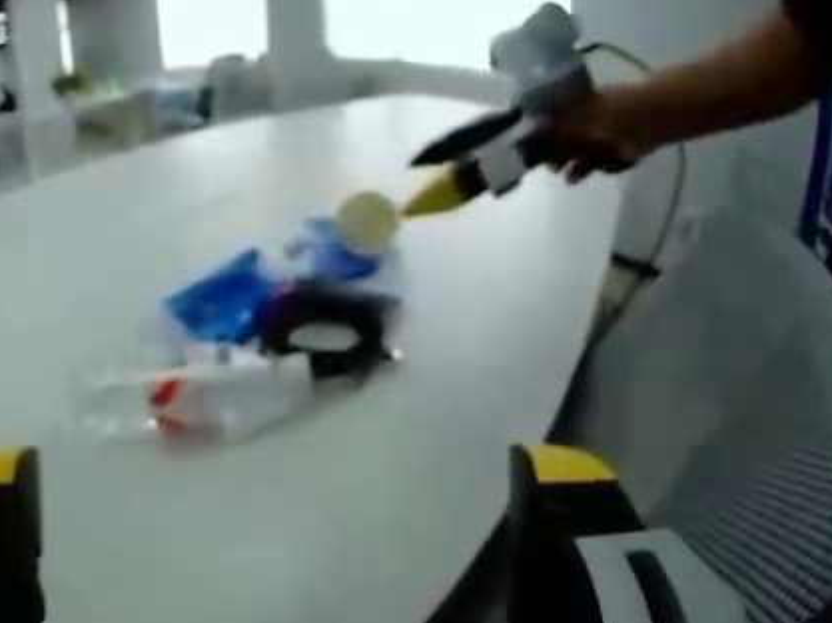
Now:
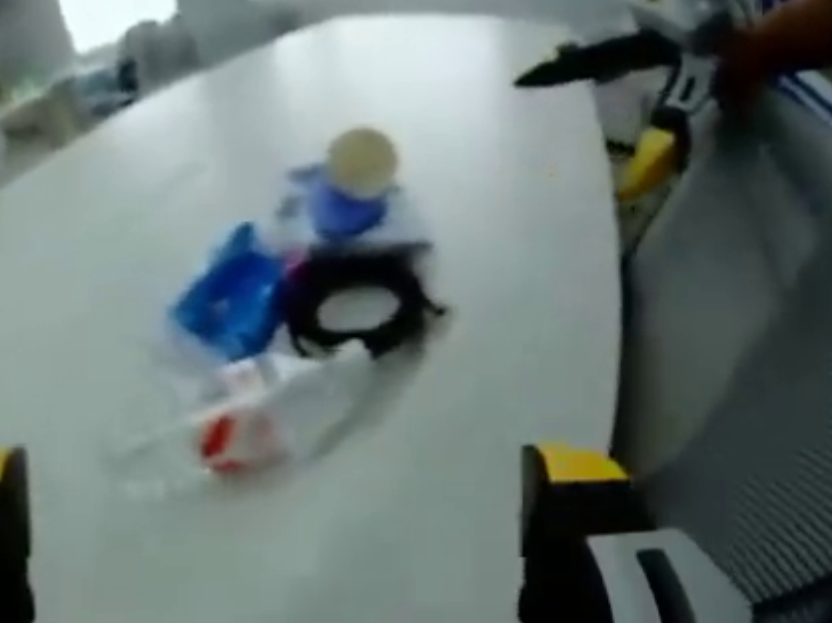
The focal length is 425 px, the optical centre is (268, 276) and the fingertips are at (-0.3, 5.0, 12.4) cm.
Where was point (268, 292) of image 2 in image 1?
[252, 307]
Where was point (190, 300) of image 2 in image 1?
[184, 297]
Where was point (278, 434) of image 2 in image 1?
[218, 407]
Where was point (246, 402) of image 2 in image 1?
[196, 373]
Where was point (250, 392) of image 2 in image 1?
[202, 366]
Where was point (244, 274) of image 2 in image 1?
[237, 289]
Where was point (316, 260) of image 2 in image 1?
[301, 293]
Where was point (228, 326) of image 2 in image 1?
[210, 324]
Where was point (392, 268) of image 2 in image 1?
[364, 313]
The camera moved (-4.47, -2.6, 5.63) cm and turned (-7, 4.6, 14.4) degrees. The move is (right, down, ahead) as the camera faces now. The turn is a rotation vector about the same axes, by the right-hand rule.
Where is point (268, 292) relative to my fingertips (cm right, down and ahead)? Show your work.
Same point in image 1: (252, 307)
Lens distortion: small
Corrected for the turn = (252, 307) rotated by (7, -4.6, -14.4) degrees = (220, 263)
Disparity in x = 220 − 268 = -48 px
Pixels from centre = 220 − 268 = -48 px
Depth = (focal length × move right − pixels from centre × move ahead) / disparity = (425 × (-4.47) − (-48) × 5.63) / (-48) = (-1899.75 − (-270.24)) / (-48) = -1629.51 / (-48) = 33.9 cm
Right of the camera = (x − centre x) × depth / focal length = (268 − 268) × 33.9 / 425 = 0.0 cm
Down from the camera = (y − centre y) × depth / focal length = (292 − 276) × 33.9 / 425 = 1.3 cm
Offset = (right, down, depth) − fingertips = (0.0, 1.3, 33.9) − (-0.3, 5.0, 12.4) = (0.3, -3.7, 21.5) cm
Would the fingertips close on that exact spot? no
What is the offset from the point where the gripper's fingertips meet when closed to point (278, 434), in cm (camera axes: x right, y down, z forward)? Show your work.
Same point in image 1: (218, 407)
Lens distortion: small
Corrected for the turn = (218, 407) rotated by (7, -4.6, -14.4) degrees = (213, 366)
Disparity in y = 366 − 434 = -68 px
Pixels from centre = 366 − 276 = 90 px
Depth = (focal length × move down − pixels from centre × move ahead) / disparity = (425 × (-2.6) − 90 × 5.63) / (-68) = (-1105 − 506.7) / (-68) = -1611.7 / (-68) = 23.7 cm
Right of the camera ≈ 0.6 cm
Down from the camera ≈ 9.2 cm
Offset = (right, down, depth) − fingertips = (0.6, 9.2, 23.7) − (-0.3, 5.0, 12.4) = (0.9, 4.2, 11.3) cm
Would the fingertips close on that exact spot? no
